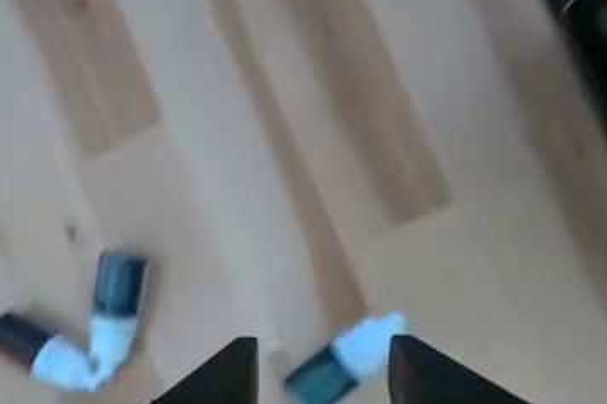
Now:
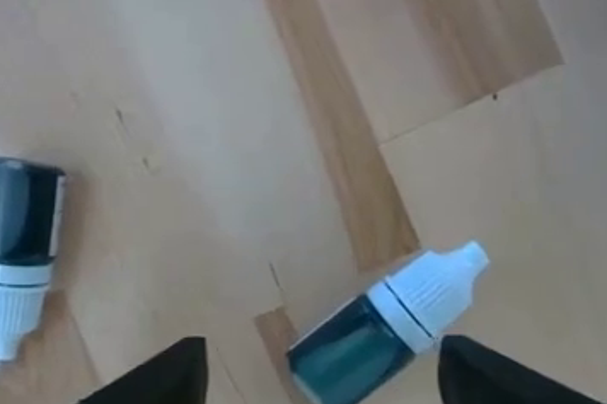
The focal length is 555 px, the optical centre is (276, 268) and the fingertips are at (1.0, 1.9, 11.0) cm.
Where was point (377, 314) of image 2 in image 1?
[339, 355]
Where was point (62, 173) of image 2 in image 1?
[148, 262]
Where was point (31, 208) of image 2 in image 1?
[130, 285]
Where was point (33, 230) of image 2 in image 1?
[131, 299]
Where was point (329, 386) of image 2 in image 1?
[310, 399]
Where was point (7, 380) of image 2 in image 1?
[105, 392]
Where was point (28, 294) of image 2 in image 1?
[124, 337]
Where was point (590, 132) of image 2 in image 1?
[472, 246]
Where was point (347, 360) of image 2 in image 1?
[320, 382]
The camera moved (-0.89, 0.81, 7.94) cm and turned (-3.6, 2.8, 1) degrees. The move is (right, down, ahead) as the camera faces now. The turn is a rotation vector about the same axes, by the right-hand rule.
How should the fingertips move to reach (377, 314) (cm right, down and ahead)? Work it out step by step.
Match in image 1: (339, 355)
Lens distortion: small
With the camera's turn undone = (339, 355) rotated by (3.6, -2.8, -1) degrees = (312, 318)
Disparity in x = 312 - 377 = -65 px
Pixels from centre = 312 - 276 = 36 px
Depth = (focal length * move right - pixels from centre * move ahead) / disparity = (555 * (-0.89) - 36 * 7.94) / (-65) = (-493.95 - 285.84) / (-65) = -779.79 / (-65) = 12.0 cm
Right of the camera = (x - centre x) * depth / focal length = (377 - 276) * 12.0 / 555 = 2.2 cm
Down from the camera = (y - centre y) * depth / focal length = (314 - 268) * 12.0 / 555 = 1.0 cm
From the fingertips = (right, down, depth) - fingertips = (2.2, 1.0, 12.0) - (1.0, 1.9, 11.0) = (1.2, -0.9, 1.0) cm
Would closing now pinch that exact spot? maybe
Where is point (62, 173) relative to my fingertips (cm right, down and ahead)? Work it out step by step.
Match in image 1: (148, 262)
Lens distortion: small
With the camera's turn undone = (148, 262) rotated by (3.6, -2.8, -1) degrees = (118, 229)
Disparity in x = 118 - 62 = 56 px
Pixels from centre = 118 - 276 = -158 px
Depth = (focal length * move right - pixels from centre * move ahead) / disparity = (555 * (-0.89) - (-158) * 7.94) / 56 = (-493.95 - (-1254.52)) / 56 = 760.57 / 56 = 13.6 cm
Right of the camera = (x - centre x) * depth / focal length = (62 - 276) * 13.6 / 555 = -5.2 cm
Down from the camera = (y - centre y) * depth / focal length = (173 - 268) * 13.6 / 555 = -2.3 cm
From the fingertips = (right, down, depth) - fingertips = (-5.2, -2.3, 13.6) - (1.0, 1.9, 11.0) = (-6.2, -4.2, 2.6) cm
Would closing now pinch that exact spot? no
